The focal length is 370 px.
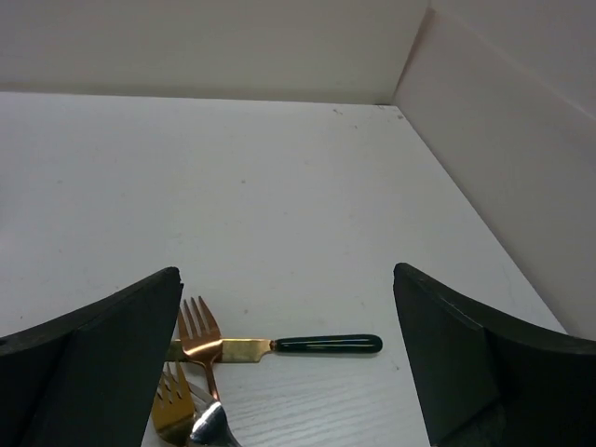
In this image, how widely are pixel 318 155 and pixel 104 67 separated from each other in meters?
0.28

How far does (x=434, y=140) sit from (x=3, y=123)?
0.51 meters

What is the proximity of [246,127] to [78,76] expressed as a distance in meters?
0.21

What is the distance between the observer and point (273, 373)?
26.0 cm

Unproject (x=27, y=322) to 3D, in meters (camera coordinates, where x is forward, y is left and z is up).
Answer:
(0.254, 0.190, -0.067)

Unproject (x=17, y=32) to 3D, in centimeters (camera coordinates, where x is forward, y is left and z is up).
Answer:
(39.3, 30.5, 20.9)

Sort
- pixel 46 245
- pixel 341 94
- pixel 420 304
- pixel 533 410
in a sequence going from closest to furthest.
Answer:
pixel 533 410 < pixel 420 304 < pixel 46 245 < pixel 341 94

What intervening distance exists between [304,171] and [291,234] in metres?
0.10

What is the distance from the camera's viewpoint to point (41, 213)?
319mm

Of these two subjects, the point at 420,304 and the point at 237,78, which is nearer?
the point at 420,304

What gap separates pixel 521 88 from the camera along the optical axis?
0.37 m

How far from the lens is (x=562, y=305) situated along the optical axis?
0.34 meters

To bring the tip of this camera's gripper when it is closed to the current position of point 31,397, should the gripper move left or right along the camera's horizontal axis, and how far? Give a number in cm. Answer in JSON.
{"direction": "left", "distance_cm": 4.4}

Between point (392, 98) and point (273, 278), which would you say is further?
point (392, 98)

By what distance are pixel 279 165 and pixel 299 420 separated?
0.27m

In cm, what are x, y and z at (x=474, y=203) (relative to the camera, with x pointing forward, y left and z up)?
(43.7, -20.8, 2.7)

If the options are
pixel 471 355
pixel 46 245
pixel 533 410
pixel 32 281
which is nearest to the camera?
pixel 533 410

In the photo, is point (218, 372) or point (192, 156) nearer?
point (218, 372)

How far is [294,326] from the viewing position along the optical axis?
0.948 feet

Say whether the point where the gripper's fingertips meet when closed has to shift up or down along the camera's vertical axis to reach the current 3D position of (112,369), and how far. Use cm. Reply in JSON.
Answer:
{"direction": "down", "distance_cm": 1.8}

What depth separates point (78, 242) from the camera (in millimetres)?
306

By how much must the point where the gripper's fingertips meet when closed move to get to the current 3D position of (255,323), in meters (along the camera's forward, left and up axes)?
(0.135, 0.029, -0.056)

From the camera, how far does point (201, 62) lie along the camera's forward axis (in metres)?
0.47

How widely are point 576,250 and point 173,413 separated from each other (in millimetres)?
352

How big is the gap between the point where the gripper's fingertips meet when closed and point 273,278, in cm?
17.0

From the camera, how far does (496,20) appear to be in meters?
0.39

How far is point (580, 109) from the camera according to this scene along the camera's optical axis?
0.32 meters
